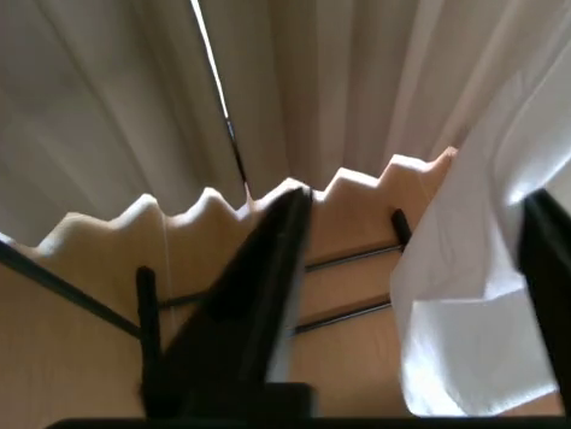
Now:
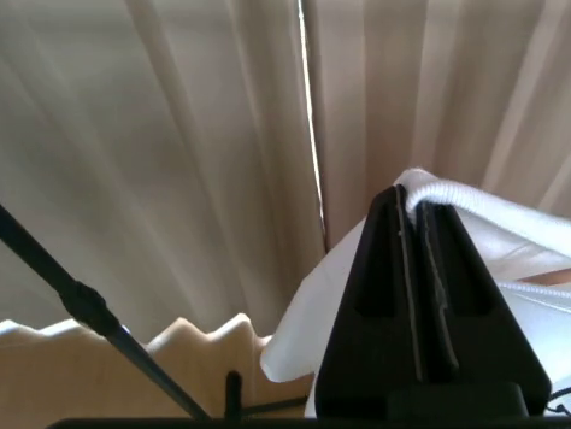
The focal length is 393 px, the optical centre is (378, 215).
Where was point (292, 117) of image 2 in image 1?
out of view
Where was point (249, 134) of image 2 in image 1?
out of view
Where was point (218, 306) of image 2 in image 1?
[118, 193]
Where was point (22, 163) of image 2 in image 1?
out of view
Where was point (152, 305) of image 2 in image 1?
[24, 190]
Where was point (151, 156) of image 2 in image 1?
out of view
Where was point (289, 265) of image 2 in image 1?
[192, 137]
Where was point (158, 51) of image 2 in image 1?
out of view
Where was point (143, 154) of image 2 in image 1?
out of view
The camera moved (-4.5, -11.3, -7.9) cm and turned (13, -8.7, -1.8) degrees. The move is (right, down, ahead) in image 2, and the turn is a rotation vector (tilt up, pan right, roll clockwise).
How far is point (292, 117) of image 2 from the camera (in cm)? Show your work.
Same point in image 1: out of view, so can't triangulate
Depth ≈ 69.3 cm
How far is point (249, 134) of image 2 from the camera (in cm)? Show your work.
Same point in image 1: out of view, so can't triangulate
Depth ≈ 70.4 cm
